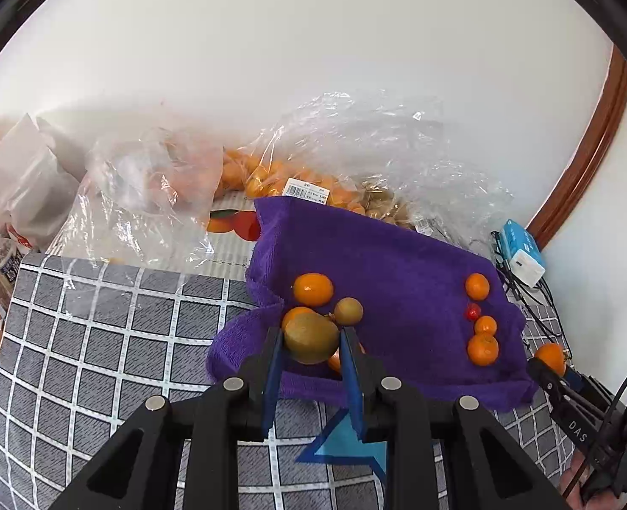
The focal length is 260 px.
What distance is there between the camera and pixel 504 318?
28.2 centimetres

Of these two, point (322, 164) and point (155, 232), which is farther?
point (322, 164)

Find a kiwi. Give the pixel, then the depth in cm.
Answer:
[310, 343], 10.8 cm

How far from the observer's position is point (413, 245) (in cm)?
32.5

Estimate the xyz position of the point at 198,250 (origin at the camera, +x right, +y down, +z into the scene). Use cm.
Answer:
(-9.9, -0.5, 21.0)

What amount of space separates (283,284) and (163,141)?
8.85 inches

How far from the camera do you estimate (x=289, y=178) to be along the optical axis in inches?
12.99

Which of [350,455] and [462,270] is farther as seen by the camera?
[462,270]

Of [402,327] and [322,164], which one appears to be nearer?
[402,327]

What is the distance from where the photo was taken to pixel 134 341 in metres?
0.171

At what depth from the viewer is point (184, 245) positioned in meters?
0.227

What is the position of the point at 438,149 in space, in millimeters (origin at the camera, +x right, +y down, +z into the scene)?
(201, -172, 362)

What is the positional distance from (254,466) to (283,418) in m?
0.046

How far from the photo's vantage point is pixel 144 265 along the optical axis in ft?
0.685

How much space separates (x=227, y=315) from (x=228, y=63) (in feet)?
1.095

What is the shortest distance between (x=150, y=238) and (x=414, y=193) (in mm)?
352

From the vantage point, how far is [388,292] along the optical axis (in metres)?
0.282

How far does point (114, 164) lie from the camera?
0.698 feet
